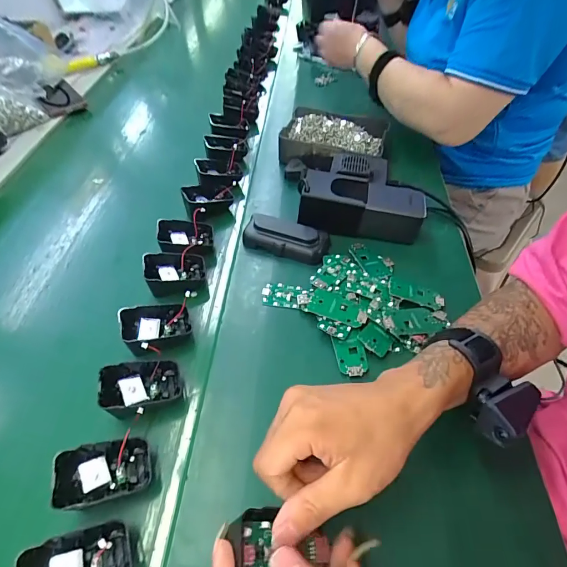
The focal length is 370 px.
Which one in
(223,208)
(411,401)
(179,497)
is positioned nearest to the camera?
(411,401)

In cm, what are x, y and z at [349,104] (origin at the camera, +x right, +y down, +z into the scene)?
(13.7, -37.2, 76.7)

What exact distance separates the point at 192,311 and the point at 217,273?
0.068m

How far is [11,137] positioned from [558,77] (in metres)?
0.927

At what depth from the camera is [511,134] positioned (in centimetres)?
63.1

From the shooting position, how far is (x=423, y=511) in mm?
308

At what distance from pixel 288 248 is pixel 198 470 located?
0.857ft

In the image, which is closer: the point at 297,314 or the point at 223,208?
the point at 297,314

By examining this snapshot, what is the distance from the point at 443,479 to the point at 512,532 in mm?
57

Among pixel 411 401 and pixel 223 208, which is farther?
pixel 223 208

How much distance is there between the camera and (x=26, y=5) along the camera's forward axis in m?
1.128

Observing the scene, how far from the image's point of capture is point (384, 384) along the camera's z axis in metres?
0.268

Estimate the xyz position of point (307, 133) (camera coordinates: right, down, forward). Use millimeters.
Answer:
(39, -250, 617)

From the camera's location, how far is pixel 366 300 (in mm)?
413

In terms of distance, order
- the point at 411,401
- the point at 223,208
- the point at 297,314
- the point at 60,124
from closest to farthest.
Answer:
the point at 411,401, the point at 297,314, the point at 223,208, the point at 60,124

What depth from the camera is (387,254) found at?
1.563ft

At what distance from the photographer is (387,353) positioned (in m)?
0.380

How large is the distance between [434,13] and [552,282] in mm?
584

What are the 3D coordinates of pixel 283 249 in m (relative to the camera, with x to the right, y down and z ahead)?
(0.000, -0.042, 0.461)

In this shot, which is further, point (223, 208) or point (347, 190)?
point (223, 208)

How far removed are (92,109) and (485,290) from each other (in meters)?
0.956

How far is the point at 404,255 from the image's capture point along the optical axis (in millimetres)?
485

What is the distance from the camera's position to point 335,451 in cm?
22.6
